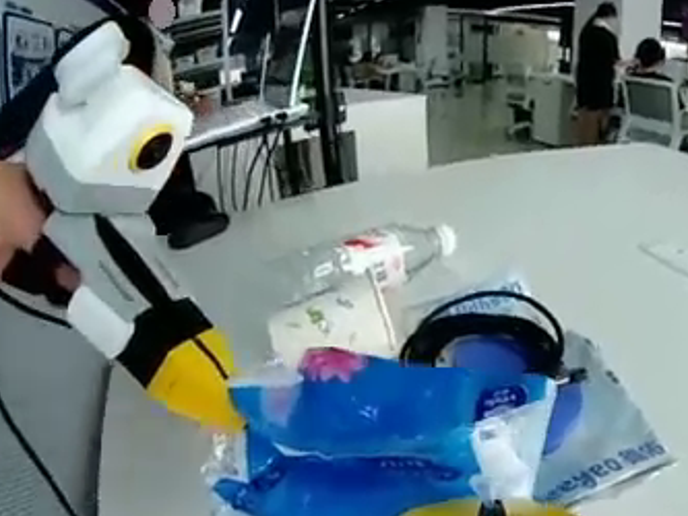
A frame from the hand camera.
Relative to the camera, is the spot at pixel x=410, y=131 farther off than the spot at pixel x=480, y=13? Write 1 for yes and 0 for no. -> 0
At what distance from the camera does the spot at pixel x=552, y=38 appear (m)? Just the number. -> 4.68
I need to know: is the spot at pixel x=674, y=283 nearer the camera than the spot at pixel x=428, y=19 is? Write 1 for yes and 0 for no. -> 1
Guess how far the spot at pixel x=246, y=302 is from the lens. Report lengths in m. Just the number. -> 0.44
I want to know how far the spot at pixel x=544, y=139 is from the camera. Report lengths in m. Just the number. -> 3.85
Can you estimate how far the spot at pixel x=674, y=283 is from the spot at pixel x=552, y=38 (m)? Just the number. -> 5.67
